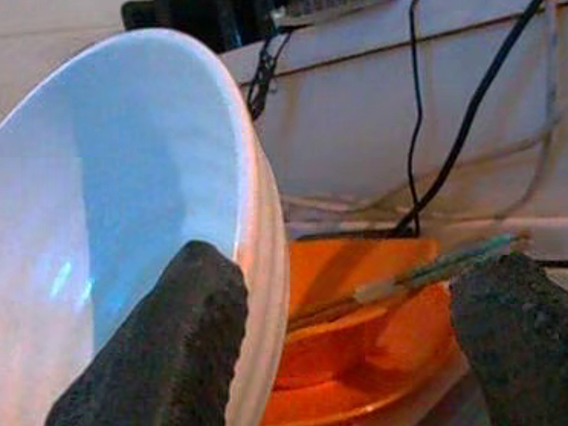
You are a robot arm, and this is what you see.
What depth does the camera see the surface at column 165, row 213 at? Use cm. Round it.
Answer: around 21 cm
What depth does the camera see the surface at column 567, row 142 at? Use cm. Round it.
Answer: around 43 cm
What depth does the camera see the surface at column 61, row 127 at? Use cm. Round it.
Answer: around 22 cm
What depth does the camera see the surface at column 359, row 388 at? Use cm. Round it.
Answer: around 35 cm
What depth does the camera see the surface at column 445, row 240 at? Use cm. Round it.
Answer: around 50 cm
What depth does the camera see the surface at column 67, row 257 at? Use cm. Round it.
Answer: around 23 cm
